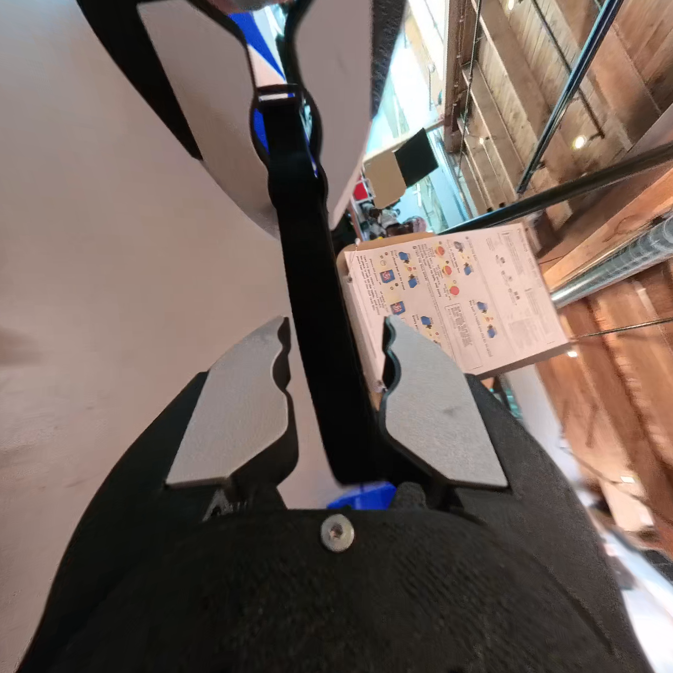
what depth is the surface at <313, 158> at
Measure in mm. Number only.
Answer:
127
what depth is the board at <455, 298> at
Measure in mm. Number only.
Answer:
548
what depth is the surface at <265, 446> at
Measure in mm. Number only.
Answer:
68
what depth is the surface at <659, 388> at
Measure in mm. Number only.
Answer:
3335
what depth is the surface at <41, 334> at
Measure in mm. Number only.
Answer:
161
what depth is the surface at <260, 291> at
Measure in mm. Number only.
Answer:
411
